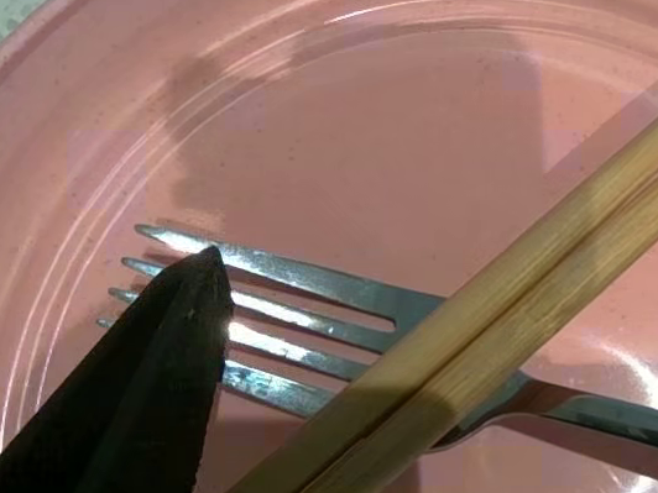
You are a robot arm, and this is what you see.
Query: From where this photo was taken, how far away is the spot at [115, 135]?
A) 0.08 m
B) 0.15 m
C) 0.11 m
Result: B
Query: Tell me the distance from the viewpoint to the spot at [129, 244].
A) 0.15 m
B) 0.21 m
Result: A
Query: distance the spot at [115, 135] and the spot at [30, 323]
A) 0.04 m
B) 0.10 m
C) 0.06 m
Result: A
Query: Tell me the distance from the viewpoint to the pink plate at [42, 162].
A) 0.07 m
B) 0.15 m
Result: B
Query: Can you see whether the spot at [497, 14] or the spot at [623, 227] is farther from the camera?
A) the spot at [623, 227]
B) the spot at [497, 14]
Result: B
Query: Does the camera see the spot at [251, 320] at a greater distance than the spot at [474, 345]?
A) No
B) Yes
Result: B
